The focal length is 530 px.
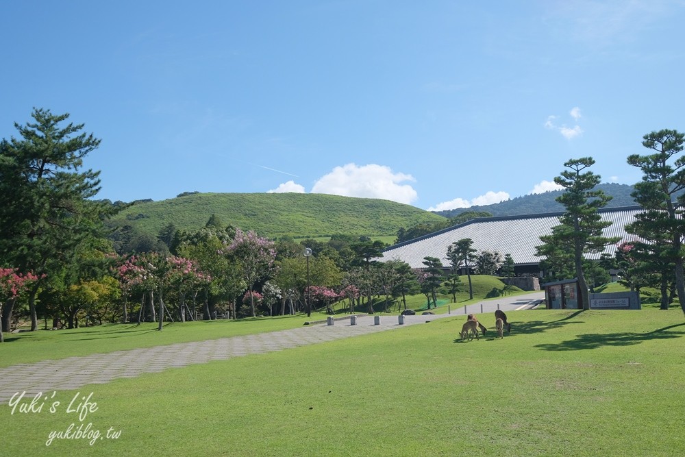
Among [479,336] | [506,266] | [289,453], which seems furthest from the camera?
[506,266]

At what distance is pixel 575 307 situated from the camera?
110 feet

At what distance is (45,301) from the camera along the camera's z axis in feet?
143

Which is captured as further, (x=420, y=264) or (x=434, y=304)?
(x=420, y=264)

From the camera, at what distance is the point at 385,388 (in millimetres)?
10336

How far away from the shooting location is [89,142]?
35.6m

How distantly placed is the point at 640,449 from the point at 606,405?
6.91 feet

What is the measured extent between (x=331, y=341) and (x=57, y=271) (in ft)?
69.6

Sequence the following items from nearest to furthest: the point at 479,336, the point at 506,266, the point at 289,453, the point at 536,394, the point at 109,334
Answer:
the point at 289,453 < the point at 536,394 < the point at 479,336 < the point at 109,334 < the point at 506,266

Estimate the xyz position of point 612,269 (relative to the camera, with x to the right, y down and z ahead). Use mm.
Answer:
(33746, 5132, 65875)

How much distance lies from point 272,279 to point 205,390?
4836 centimetres

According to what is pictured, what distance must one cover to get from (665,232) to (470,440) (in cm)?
1935

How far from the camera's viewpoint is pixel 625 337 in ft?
60.4

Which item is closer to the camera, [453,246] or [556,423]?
[556,423]

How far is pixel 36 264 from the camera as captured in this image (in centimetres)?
3434

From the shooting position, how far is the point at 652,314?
83.0 ft

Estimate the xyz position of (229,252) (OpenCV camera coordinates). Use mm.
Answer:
(-10275, 2173, 47812)

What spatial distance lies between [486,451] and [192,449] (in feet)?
12.1

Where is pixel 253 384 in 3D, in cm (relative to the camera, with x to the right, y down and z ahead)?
(-191, 337, 1138)

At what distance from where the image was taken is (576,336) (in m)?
19.3

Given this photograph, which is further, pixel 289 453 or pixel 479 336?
pixel 479 336

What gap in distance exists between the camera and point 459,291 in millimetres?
60094

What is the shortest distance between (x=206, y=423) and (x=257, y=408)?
1.13m
